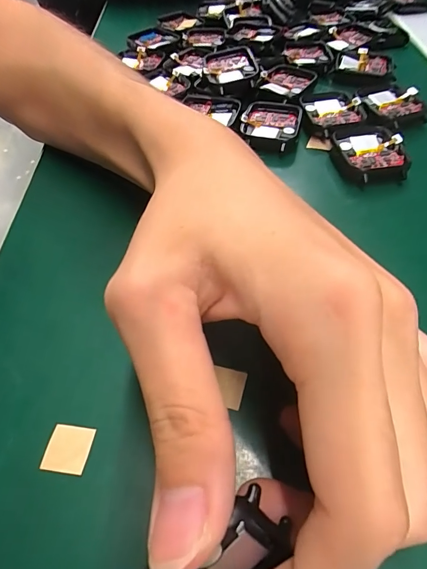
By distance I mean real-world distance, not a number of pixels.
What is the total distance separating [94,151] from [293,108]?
0.136 metres

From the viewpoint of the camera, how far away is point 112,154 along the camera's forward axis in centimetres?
18.0

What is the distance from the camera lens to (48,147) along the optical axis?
244 mm

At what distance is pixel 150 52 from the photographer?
0.313 meters

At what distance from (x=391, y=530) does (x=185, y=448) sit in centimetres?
4.5

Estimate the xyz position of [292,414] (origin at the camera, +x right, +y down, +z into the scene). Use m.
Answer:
(0.027, 0.044, 0.124)

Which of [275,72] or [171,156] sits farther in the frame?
[275,72]

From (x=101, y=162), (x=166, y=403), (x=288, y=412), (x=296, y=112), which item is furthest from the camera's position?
(x=296, y=112)

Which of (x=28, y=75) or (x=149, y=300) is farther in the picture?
(x=28, y=75)

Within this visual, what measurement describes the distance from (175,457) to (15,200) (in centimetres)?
148.6

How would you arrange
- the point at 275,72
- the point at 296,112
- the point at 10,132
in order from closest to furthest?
the point at 296,112, the point at 275,72, the point at 10,132

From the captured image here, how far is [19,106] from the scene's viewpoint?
234mm

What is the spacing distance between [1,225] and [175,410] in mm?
1432

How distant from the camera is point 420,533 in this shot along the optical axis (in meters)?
0.086

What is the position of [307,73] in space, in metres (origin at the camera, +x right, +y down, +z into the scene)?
(0.070, -0.157, 0.273)

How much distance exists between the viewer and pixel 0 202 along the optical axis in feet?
4.398

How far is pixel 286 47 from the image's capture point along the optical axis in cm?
30.1

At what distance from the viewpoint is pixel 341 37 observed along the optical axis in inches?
12.38

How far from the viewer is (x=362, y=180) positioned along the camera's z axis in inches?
8.15

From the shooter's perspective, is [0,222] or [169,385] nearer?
[169,385]

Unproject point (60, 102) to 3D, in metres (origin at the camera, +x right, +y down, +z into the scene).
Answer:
(-0.083, -0.098, 0.198)

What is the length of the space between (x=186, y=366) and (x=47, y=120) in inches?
7.52

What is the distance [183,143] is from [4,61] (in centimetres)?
16.4
